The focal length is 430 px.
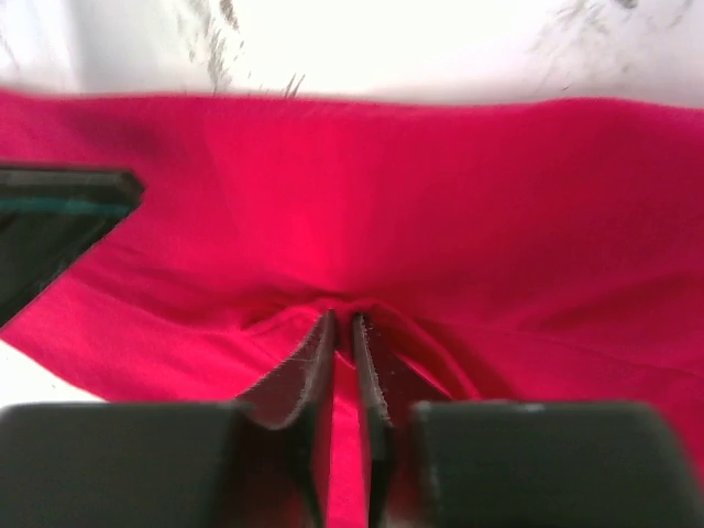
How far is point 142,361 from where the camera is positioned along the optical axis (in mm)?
266

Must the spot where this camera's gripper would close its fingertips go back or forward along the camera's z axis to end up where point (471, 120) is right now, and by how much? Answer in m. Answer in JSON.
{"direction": "back", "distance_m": 0.028}

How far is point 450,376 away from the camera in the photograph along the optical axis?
148 millimetres

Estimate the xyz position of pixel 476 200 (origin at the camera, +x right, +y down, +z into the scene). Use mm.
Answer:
(37, -19, 126)

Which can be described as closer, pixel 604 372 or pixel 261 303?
pixel 604 372

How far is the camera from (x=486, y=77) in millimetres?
124

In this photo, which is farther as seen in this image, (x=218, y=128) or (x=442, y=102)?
(x=218, y=128)

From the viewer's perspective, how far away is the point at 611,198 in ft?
0.358

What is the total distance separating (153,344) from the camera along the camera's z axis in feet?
0.827

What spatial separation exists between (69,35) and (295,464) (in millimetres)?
248

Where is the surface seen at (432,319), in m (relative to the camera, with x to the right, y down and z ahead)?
(0.028, 0.019, 0.146)

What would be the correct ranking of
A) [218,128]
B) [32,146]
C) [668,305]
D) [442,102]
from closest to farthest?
[668,305] → [442,102] → [218,128] → [32,146]

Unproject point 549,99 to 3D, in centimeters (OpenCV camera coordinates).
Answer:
(5.5, -4.6, 11.8)

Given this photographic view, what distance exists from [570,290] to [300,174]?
9.6 centimetres

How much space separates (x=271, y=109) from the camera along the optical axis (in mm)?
159

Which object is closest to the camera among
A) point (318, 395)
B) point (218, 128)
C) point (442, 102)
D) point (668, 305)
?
point (318, 395)

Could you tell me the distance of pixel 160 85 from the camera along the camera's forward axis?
7.52 inches

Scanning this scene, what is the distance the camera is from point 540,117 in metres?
0.111

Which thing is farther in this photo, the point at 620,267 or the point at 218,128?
the point at 218,128

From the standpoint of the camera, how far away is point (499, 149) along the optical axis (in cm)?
11.9

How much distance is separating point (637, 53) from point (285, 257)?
12.8cm

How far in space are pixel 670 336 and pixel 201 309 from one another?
0.190m

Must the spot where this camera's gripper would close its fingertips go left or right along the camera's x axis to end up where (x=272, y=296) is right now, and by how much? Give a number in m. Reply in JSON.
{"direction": "left", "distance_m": 0.032}

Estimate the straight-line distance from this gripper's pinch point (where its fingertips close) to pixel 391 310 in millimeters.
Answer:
17

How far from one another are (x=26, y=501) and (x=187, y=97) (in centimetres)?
18.0

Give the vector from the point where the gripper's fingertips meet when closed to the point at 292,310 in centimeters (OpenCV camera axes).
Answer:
(-2.2, -0.2, 3.0)

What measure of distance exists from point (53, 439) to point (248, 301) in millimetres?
165
